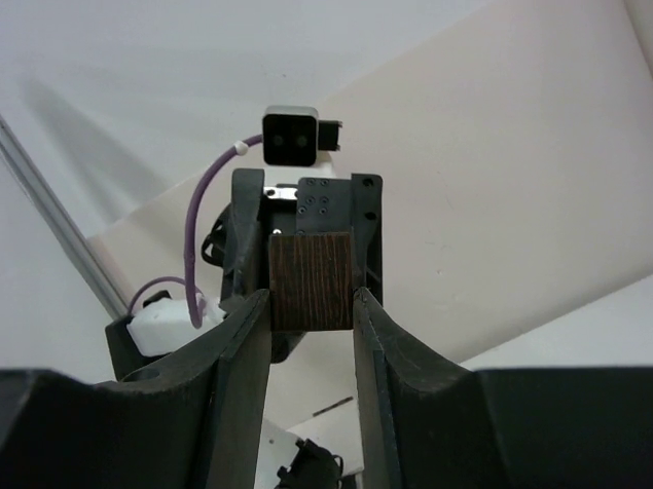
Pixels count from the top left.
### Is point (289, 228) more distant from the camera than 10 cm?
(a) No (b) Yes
(b) Yes

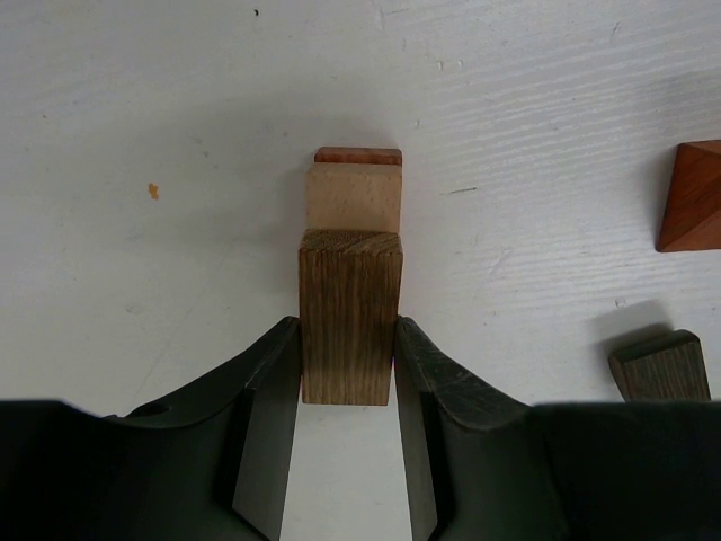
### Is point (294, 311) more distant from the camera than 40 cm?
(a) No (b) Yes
(a) No

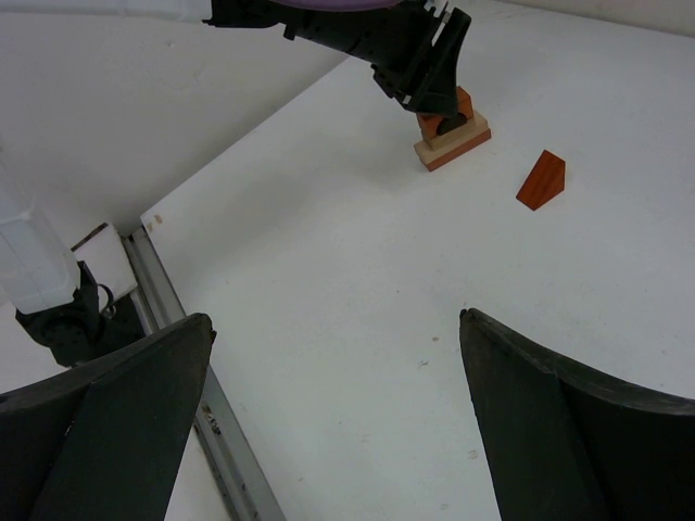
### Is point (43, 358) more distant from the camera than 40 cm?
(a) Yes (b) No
(a) Yes

